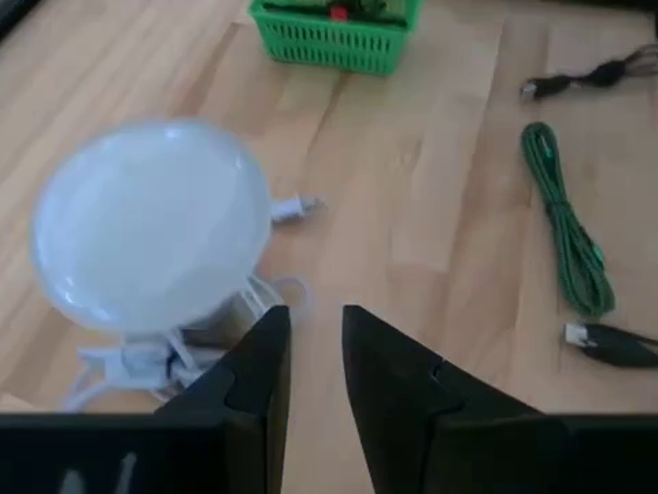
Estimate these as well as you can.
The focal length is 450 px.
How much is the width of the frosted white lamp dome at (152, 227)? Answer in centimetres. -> Approx. 9.0 centimetres
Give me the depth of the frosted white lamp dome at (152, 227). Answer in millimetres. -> Approx. 156 millimetres
